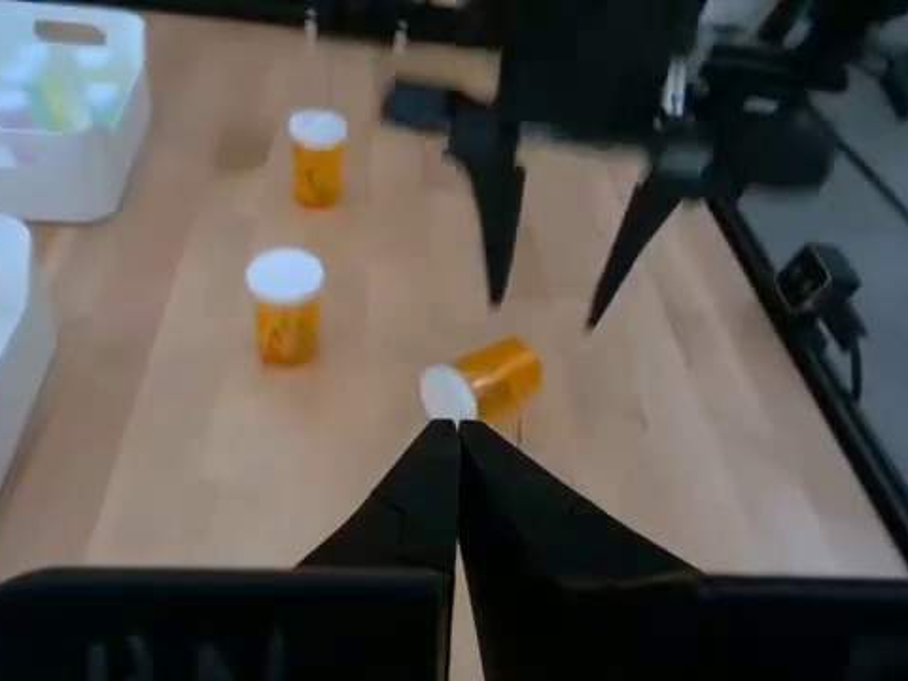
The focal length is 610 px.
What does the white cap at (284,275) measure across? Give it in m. The width across the white cap at (284,275) works out to 0.044 meters.
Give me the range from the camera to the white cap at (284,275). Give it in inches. Looking through the camera, the white cap at (284,275) is about 14.4 inches away.
